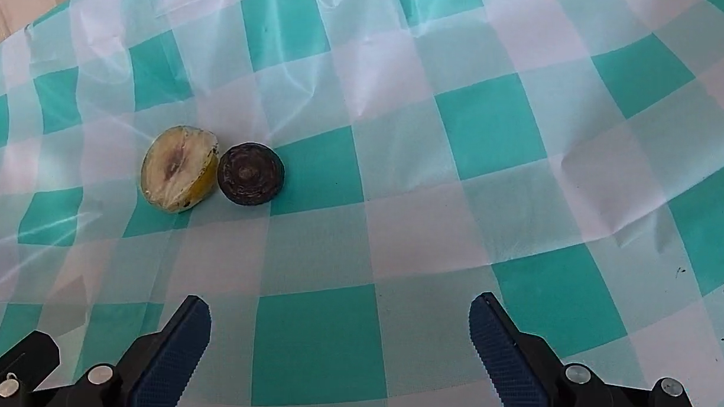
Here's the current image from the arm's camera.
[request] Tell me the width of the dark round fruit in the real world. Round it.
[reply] 4 centimeters.
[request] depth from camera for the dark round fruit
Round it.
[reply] 22 centimeters.
